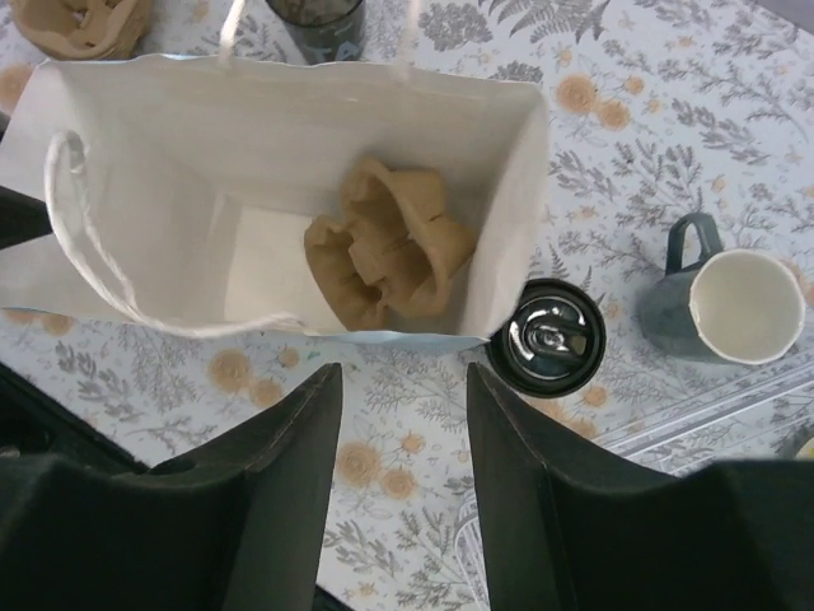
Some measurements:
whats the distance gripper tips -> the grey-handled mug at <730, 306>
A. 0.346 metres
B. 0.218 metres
A. 0.346 metres

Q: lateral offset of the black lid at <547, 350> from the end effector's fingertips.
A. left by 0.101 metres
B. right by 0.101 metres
B. right by 0.101 metres

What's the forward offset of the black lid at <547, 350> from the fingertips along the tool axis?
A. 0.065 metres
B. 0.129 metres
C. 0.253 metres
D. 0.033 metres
B. 0.129 metres

